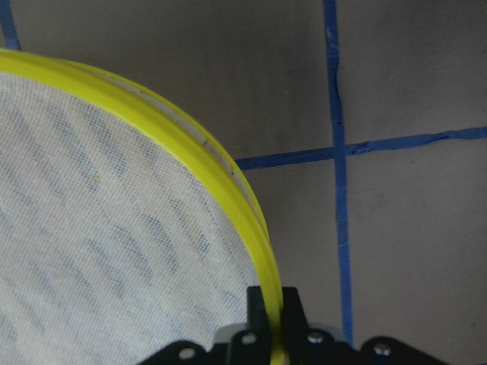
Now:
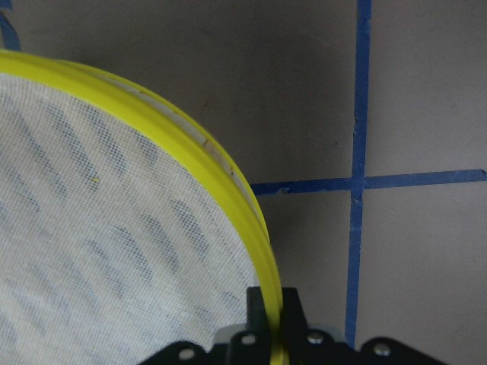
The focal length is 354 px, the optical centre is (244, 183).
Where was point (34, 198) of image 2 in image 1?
moved
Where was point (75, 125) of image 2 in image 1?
moved
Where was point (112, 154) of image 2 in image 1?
moved
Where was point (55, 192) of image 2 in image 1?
moved
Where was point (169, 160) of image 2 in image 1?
moved
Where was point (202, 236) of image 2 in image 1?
moved
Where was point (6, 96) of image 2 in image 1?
moved
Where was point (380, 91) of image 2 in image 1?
out of view
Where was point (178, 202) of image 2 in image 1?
moved
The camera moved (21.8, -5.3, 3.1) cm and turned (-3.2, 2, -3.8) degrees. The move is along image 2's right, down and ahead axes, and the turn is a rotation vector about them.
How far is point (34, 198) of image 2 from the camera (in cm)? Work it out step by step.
In image 1: it moved, so can't triangulate
Estimated depth ≈ 14.7 cm
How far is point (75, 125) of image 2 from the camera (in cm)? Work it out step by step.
In image 1: it moved, so can't triangulate
Estimated depth ≈ 13.6 cm
